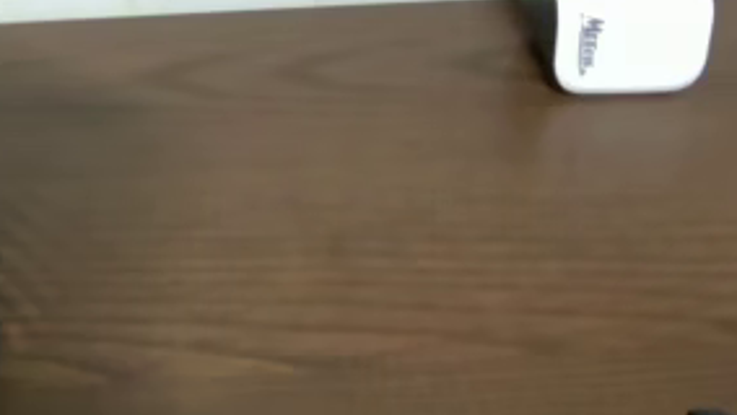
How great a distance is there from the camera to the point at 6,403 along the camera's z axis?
0.30 meters

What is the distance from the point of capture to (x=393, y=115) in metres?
0.48

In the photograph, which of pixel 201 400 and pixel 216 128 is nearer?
pixel 201 400

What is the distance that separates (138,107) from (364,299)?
0.21 metres

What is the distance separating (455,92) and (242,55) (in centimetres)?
14.0

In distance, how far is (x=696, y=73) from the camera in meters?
0.51

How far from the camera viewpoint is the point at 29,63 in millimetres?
528

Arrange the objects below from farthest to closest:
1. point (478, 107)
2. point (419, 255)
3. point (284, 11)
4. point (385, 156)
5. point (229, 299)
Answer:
point (284, 11)
point (478, 107)
point (385, 156)
point (419, 255)
point (229, 299)

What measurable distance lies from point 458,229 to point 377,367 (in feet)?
0.31

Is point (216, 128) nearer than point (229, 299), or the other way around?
point (229, 299)

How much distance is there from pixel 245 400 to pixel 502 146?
0.708 feet

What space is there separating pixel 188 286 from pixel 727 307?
0.734 feet

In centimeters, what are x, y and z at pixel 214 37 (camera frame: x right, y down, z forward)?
(-10.6, -11.6, 56.3)

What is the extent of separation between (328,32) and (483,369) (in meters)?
0.31

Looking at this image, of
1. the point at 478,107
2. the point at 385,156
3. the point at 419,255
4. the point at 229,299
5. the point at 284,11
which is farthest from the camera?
the point at 284,11

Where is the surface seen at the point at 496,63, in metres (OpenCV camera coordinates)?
(0.079, -0.091, 0.543)

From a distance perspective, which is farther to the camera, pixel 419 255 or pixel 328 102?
pixel 328 102

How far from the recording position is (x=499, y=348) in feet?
1.13

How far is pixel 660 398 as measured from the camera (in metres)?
0.33

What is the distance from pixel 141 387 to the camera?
315 millimetres

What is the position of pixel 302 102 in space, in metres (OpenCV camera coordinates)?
(-0.040, -0.062, 0.496)

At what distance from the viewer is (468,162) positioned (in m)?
0.45

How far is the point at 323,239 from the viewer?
392 mm
